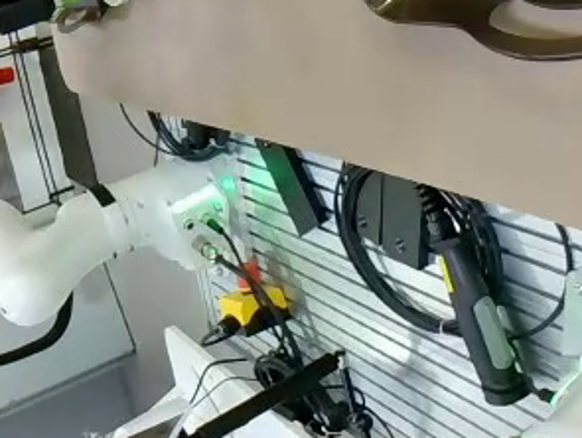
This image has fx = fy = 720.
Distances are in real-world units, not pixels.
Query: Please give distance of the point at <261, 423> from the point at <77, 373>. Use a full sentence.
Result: The actual distance between the point at <261, 423> and the point at <77, 373> is close to 363.9 centimeters.
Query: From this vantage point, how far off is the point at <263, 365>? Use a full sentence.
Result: Looking through the camera, the point at <263, 365> is about 109.8 centimeters away.
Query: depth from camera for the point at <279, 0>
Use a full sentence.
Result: In this image, the depth of the point at <279, 0> is roughly 59.1 centimeters.
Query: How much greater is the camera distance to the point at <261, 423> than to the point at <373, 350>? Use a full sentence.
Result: The depth of the point at <261, 423> exceeds that of the point at <373, 350> by 23.7 centimeters.
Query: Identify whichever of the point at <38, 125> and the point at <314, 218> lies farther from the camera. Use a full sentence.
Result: Measured from the camera, the farther of the point at <38, 125> and the point at <314, 218> is the point at <38, 125>.
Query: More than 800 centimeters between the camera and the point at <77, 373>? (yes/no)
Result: no
